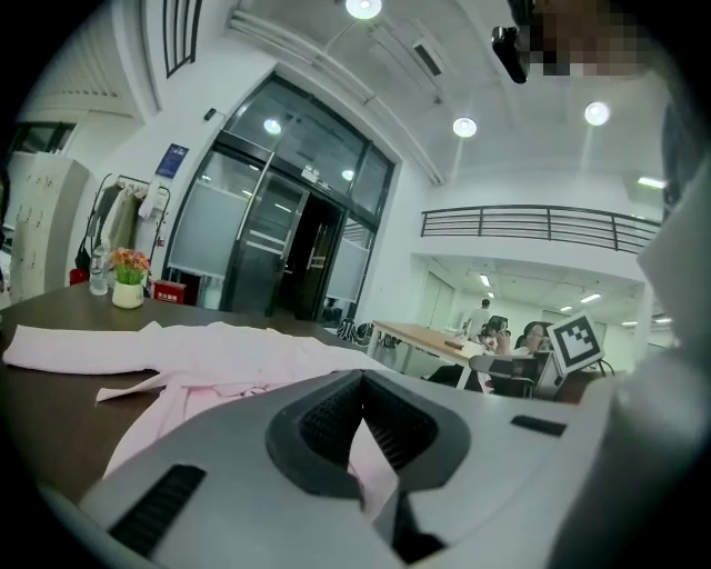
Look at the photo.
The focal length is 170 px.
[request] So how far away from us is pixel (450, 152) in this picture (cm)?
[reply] 331.2 cm
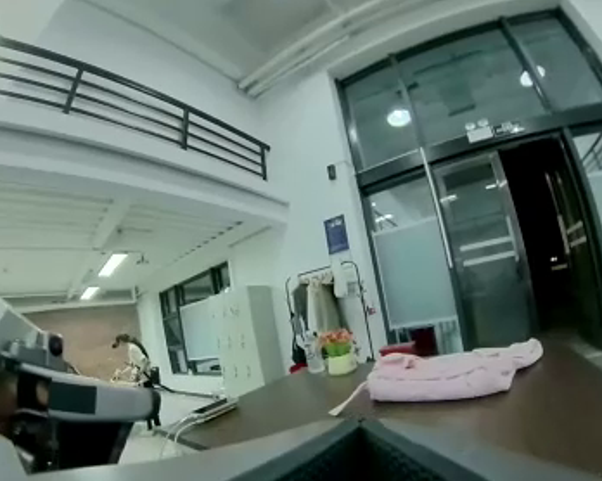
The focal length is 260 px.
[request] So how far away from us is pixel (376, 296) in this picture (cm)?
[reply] 298.1 cm
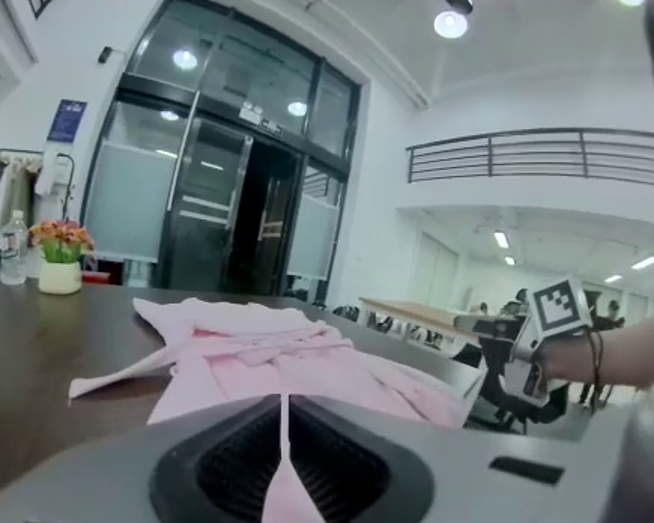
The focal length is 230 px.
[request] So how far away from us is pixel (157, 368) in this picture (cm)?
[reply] 21.8 cm
